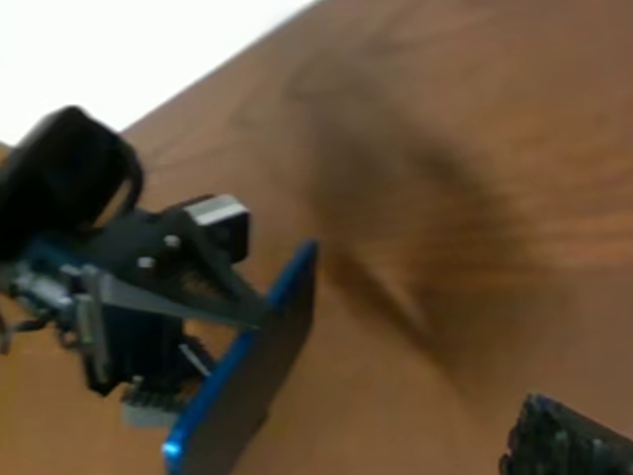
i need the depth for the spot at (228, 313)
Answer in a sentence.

Its depth is about 30.3 cm.

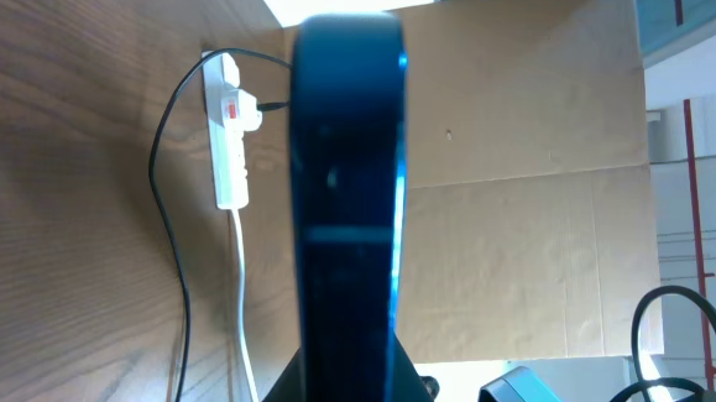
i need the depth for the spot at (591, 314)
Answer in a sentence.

Its depth is about 87.5 cm.

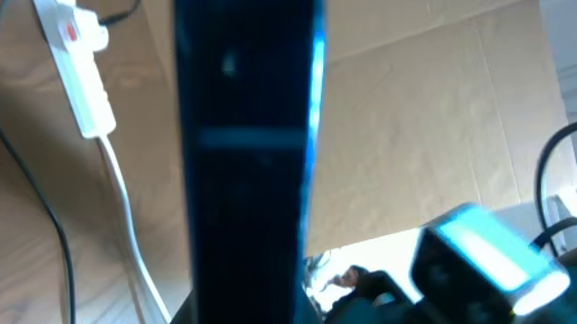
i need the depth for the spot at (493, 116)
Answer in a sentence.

Its depth is about 89.2 cm.

